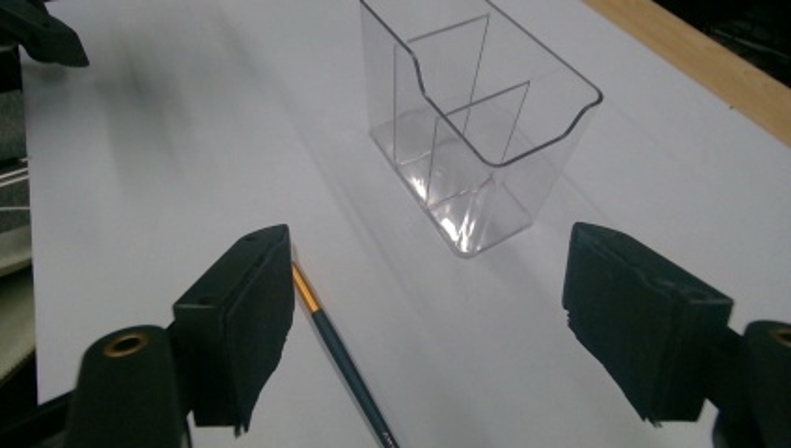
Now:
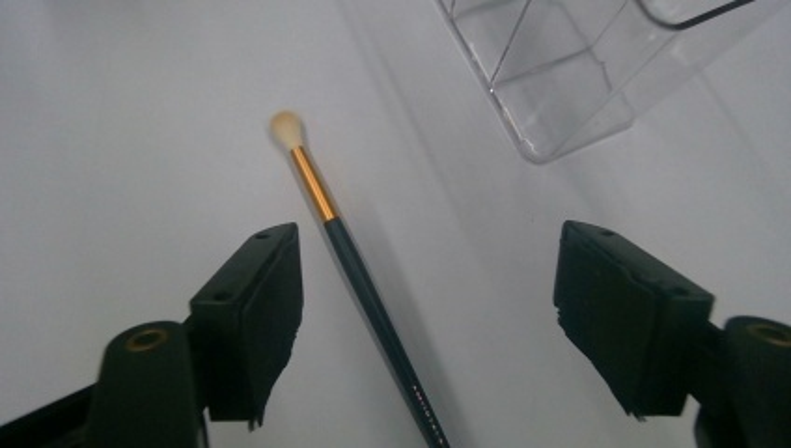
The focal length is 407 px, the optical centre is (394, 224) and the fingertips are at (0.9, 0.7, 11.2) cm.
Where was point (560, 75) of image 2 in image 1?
[475, 196]
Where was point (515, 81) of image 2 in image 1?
[443, 203]
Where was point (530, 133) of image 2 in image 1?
[458, 237]
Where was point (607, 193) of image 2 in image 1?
[522, 275]
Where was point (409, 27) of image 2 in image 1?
[366, 175]
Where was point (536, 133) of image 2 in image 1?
[462, 237]
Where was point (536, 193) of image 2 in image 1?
[468, 279]
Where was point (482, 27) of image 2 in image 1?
[417, 171]
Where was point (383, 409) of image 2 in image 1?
out of view
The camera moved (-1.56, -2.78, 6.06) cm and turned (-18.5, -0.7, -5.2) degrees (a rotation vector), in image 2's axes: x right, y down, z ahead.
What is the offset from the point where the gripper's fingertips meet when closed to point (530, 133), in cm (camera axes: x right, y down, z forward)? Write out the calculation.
Same point in image 1: (458, 237)
Lens distortion: small
Without the rotation = (458, 237) rotated by (18.5, 0.7, 5.2) degrees = (471, 109)
Disparity in x = 471 − 530 = -59 px
Pixels from centre = 471 − 394 = 77 px
Depth = (focal length × move right − pixels from centre × move ahead) / disparity = (407 × (-1.56) − 77 × 6.06) / (-59) = (-634.92 − 466.62) / (-59) = -1101.54 / (-59) = 18.7 cm
Right of the camera = (x − centre x) × depth / focal length = (530 − 394) × 18.7 / 407 = 6.2 cm
Down from the camera = (y − centre y) × depth / focal length = (133 − 224) × 18.7 / 407 = -4.2 cm
Offset = (right, down, depth) − fingertips = (6.2, -4.2, 18.7) − (0.9, 0.7, 11.2) = (5.3, -4.9, 7.5) cm
Between the fingers? no
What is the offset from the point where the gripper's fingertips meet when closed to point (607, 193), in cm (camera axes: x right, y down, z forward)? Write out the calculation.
Same point in image 1: (522, 275)
Lens distortion: small
Without the rotation = (522, 275) rotated by (18.5, 0.7, 5.2) degrees = (529, 154)
Disparity in x = 529 − 607 = -78 px
Pixels from centre = 529 − 394 = 135 px
Depth = (focal length × move right − pixels from centre × move ahead) / disparity = (407 × (-1.56) − 135 × 6.06) / (-78) = (-634.92 − 818.1) / (-78) = -1453.02 / (-78) = 18.6 cm
Right of the camera = (x − centre x) × depth / focal length = (607 − 394) × 18.6 / 407 = 9.7 cm
Down from the camera = (y − centre y) × depth / focal length = (193 − 224) × 18.6 / 407 = -1.4 cm
Offset = (right, down, depth) − fingertips = (9.7, -1.4, 18.6) − (0.9, 0.7, 11.2) = (8.8, -2.1, 7.4) cm
Between the fingers? no
